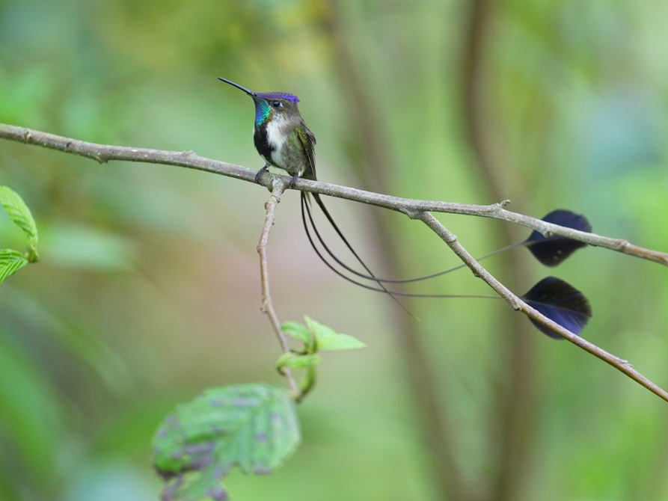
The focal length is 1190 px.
At its longest, the hummingbird at (x=301, y=163) measures roughly 17.6 centimeters.
